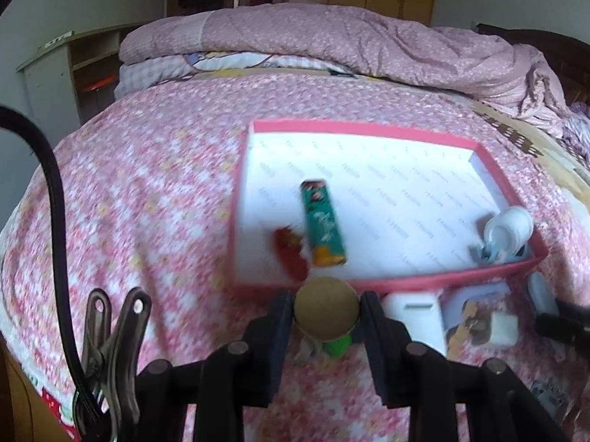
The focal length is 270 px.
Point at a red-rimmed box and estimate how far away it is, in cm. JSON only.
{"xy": [427, 279], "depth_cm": 16.7}
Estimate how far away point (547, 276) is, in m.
0.215
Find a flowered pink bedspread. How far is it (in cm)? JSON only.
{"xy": [137, 209], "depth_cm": 18.2}
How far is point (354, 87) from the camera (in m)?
0.529
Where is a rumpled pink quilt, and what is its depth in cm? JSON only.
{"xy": [357, 38], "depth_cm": 66.4}
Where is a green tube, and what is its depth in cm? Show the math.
Pixel: (324, 221)
Endpoints: (305, 227), (335, 220)
Size in pixels = √((335 - 305)² + (227 - 220)²) = 31 px
Actual size ≈ 2.4 cm
Distance from the camera = focal length · actual size / size in pixels = 270 · 2.4 / 31 = 20.9 cm
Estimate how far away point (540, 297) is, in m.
0.160
